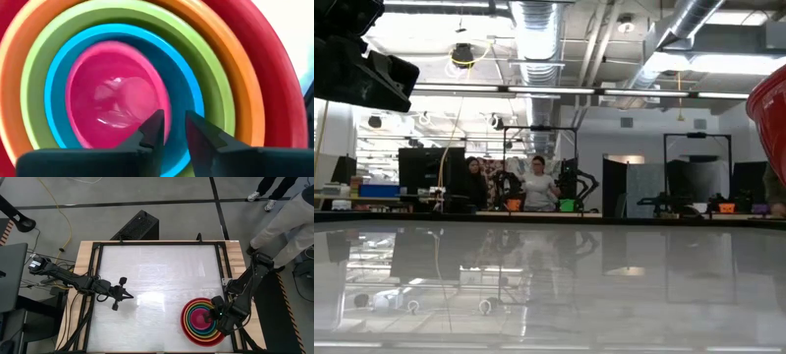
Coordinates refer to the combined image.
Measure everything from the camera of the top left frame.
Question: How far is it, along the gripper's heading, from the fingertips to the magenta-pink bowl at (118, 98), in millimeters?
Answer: About 46 mm

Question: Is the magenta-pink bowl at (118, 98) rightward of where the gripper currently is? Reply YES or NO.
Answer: NO

